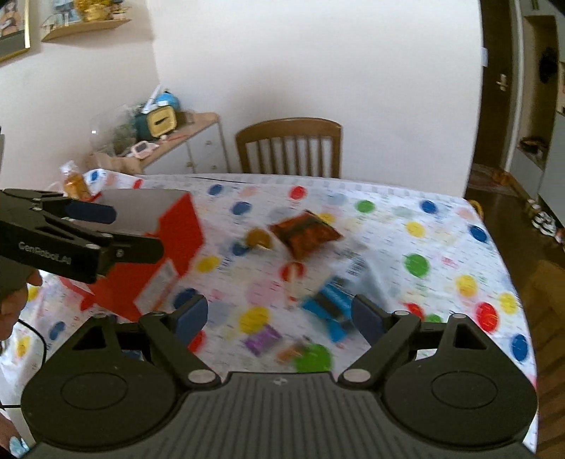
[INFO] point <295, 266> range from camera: 39.5 centimeters.
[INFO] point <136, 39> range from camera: 89.5 centimeters.
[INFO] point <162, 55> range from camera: 104.8 centimeters.
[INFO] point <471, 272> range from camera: 33.4 centimeters.
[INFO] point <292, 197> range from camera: 55.4 centimeters.
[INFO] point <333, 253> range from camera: 41.1 centimeters.
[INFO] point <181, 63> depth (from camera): 106.7 centimeters.
